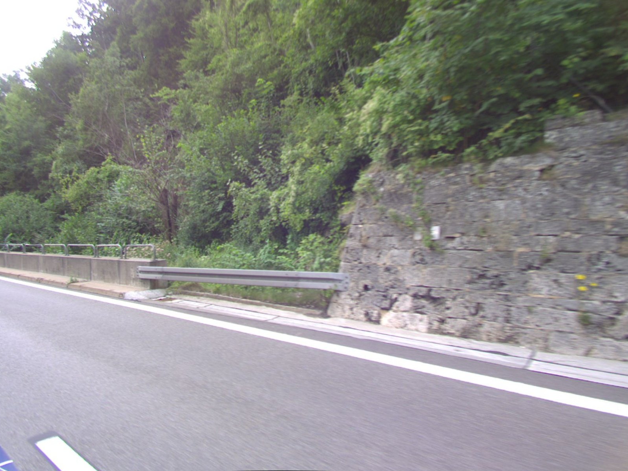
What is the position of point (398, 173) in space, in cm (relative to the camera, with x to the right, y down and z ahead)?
(149, -107, 705)

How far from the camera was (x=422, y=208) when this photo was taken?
21.5ft

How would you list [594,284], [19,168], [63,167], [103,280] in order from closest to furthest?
1. [594,284]
2. [103,280]
3. [63,167]
4. [19,168]

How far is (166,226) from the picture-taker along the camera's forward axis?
1669 centimetres

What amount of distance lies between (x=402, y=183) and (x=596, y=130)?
105 inches

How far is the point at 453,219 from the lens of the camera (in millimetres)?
6228

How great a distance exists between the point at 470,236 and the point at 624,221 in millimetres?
1712

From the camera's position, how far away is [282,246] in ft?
37.3

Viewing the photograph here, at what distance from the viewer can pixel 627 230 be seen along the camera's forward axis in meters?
4.91

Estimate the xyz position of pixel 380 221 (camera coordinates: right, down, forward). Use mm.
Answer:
(1150, -236, 6932)

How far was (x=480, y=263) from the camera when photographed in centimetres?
577

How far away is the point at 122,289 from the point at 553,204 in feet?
32.2

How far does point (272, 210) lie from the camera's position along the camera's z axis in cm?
1097

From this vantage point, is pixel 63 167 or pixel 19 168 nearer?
pixel 63 167

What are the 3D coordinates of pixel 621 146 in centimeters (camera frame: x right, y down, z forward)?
(381, -107, 520)

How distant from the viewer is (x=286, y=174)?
12.3m

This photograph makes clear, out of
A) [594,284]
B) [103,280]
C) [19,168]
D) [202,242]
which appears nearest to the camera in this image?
[594,284]

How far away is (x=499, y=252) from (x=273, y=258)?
19.5 feet

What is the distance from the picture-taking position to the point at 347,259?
7.12m

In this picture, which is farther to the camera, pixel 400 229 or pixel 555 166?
pixel 400 229

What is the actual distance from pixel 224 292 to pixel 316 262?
231 cm

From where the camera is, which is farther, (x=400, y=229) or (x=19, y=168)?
(x=19, y=168)

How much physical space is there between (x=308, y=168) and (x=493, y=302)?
6.64 meters
